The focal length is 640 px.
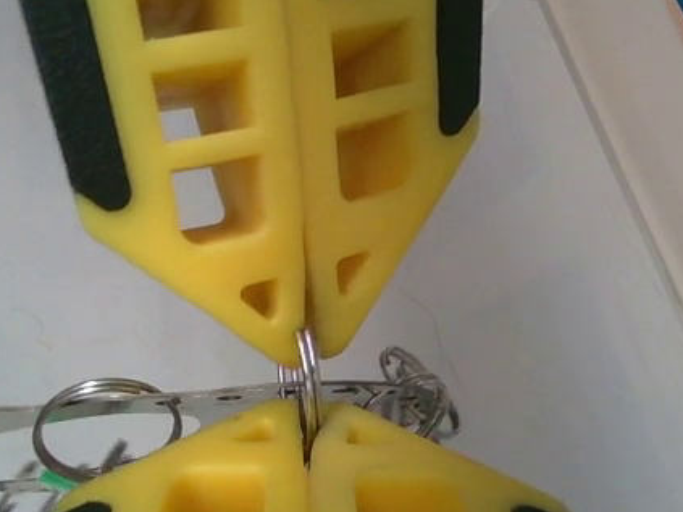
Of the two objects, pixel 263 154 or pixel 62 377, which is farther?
pixel 62 377

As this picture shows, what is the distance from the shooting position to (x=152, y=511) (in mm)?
64

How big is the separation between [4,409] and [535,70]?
650mm

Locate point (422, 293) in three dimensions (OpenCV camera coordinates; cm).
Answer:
(6.8, 3.1, 55.0)

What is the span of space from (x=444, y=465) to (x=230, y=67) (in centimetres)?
5.0

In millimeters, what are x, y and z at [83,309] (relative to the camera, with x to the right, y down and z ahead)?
(-176, 36, 426)

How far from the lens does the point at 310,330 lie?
8.4 cm

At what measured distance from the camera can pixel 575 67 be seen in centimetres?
80.1

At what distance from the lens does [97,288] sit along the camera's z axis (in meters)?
0.435

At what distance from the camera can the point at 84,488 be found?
67 mm

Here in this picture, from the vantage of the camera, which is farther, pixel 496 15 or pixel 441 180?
pixel 496 15

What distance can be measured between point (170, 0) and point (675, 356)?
0.683 metres

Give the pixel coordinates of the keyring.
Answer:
(307,377)

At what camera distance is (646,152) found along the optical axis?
2.412 feet

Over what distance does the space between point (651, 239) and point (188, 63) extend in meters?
0.733

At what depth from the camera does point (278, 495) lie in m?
0.068

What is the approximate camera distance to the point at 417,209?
83 mm
